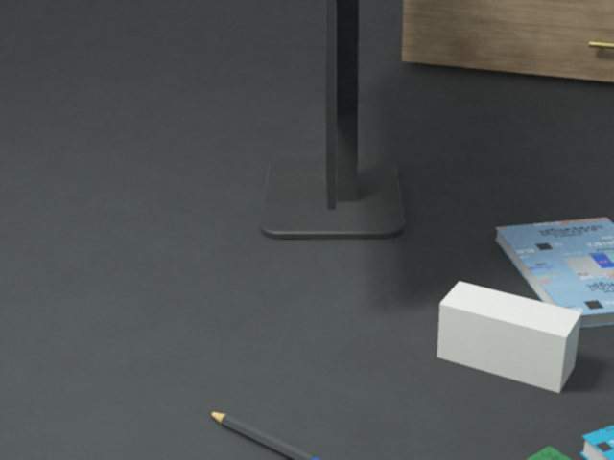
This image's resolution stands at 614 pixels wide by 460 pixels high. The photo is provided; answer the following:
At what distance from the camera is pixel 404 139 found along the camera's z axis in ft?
4.479

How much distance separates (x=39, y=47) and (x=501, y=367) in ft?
4.291

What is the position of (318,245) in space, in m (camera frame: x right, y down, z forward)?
(0.012, 0.018, 1.071)

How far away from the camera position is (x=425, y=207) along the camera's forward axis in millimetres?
1158

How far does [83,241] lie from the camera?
1092mm

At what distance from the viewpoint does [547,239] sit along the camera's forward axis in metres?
1.044

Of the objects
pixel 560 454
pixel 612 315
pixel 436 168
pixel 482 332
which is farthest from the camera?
pixel 436 168

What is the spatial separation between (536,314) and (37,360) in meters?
0.453

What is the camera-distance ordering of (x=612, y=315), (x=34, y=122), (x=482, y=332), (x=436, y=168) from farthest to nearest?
(x=34, y=122), (x=436, y=168), (x=612, y=315), (x=482, y=332)

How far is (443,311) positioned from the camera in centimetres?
84.5

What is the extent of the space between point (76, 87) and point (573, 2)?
83.1 cm

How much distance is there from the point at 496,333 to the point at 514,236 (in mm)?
250

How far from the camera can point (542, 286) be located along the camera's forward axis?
0.952 metres

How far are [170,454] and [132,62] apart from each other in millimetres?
1117

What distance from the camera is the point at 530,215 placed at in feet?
3.719

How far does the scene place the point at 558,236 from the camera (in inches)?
41.34

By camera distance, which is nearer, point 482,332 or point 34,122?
point 482,332

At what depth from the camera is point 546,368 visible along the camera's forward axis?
81.4 cm

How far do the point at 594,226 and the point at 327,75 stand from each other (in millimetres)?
423

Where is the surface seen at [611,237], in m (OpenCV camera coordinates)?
(0.336, 0.008, 1.046)

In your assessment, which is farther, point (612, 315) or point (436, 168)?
point (436, 168)

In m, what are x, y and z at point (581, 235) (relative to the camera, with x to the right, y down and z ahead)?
(0.305, 0.006, 1.051)

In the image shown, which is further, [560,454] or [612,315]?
[612,315]
